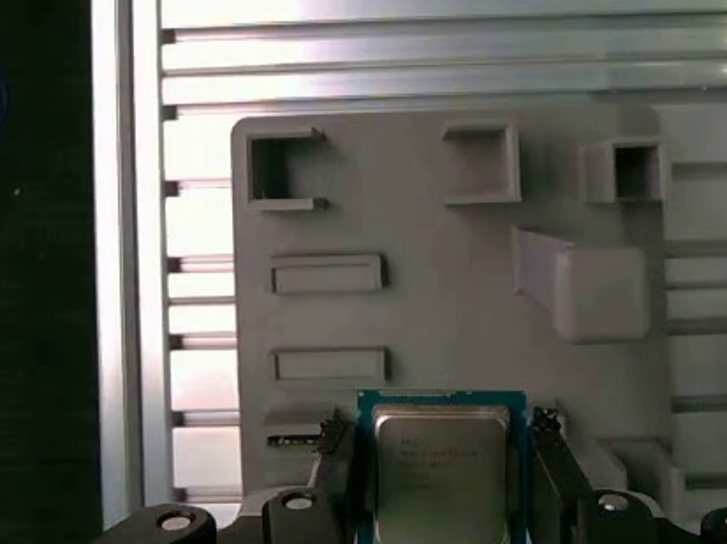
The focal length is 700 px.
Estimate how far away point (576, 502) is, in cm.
11.3
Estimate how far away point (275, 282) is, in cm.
34.3
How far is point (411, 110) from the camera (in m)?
0.36
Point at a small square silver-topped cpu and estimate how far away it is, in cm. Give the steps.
Pixel: (442, 502)
Endpoints: (375, 479), (507, 479)
Apparent span = 507 - 375 = 132 px
Actual span ≈ 2.8 cm
Distance = focal length · actual span / apparent span = 700 · 2.8 / 132 = 14.8 cm
